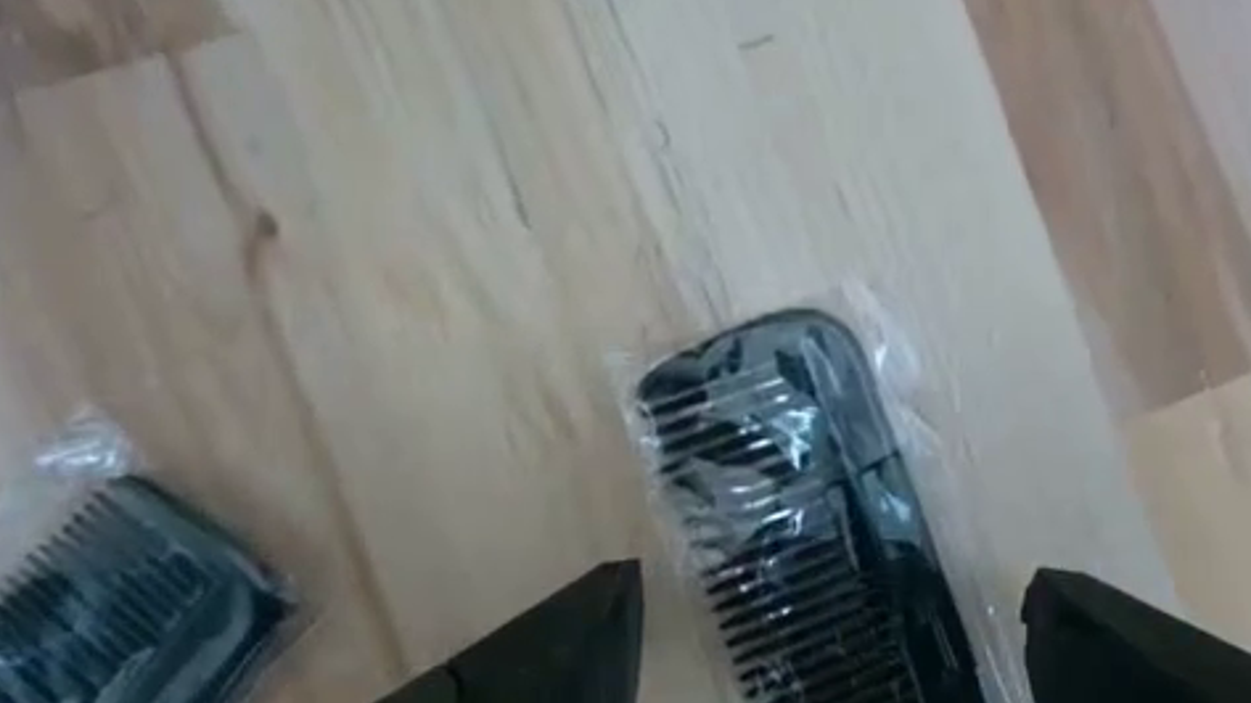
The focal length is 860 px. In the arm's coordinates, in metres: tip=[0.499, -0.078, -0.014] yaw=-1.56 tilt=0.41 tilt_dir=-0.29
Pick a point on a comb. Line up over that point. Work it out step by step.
Comb: pixel (778, 461)
Spot straight below the gripper: (837, 594)
Gap right in the picture ≈ -0.009 m
Gap up in the picture ≈ 0.016 m
Picture right, in the arm's axes = (cos(yaw), sin(yaw)) = (cos(-1.56), sin(-1.56)) = (0.011, -1.000)
Picture up, in the arm's axes = (-sin(yaw), cos(yaw)) = (1.000, 0.011)
Move = gap right × picture right + gap up × picture up = -0.009 × (0.011, -1.000) + 0.016 × (1.000, 0.011) = (0.016, 0.009) m
New position = tip + move = (0.499, -0.078) + (0.016, 0.009) = (0.515, -0.069) m
Distance to move = √(0.016² + 0.009²) = 0.018 m
Already lined up (within 0.02 m)? 0.018 < 0.02, so yes
